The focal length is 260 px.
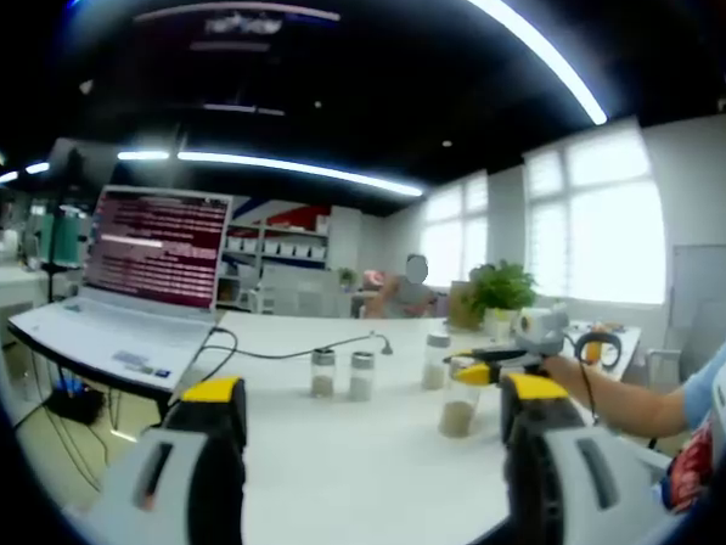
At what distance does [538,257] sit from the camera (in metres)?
2.367

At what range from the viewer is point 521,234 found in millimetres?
2609

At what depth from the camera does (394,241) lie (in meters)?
5.712

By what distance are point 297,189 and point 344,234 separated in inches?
59.66

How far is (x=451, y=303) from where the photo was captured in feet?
4.301

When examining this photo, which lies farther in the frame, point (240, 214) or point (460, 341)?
point (240, 214)

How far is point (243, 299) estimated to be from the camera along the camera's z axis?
3.472 metres

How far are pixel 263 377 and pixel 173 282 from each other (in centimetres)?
27.0

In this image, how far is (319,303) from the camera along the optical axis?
5.602 feet

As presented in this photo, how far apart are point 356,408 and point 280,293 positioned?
135.0cm

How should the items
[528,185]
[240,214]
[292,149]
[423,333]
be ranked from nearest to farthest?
[423,333] → [528,185] → [292,149] → [240,214]

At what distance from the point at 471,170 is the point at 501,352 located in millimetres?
3883

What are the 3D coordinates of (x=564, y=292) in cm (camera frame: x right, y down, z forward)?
(207.5, 22.0, 200.2)

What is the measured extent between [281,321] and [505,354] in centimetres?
96.7

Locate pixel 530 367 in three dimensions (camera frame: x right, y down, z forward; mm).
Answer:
(232, 136, 279)

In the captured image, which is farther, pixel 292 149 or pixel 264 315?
pixel 292 149

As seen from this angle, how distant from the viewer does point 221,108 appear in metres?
0.345

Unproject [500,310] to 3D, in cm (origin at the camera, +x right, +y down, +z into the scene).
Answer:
(61.6, 17.6, 101.3)

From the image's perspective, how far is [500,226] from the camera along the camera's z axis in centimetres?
292.9

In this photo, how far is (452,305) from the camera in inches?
50.98

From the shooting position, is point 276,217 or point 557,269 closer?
point 557,269

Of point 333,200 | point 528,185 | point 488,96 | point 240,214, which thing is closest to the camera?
point 488,96

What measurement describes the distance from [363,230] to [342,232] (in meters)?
0.516
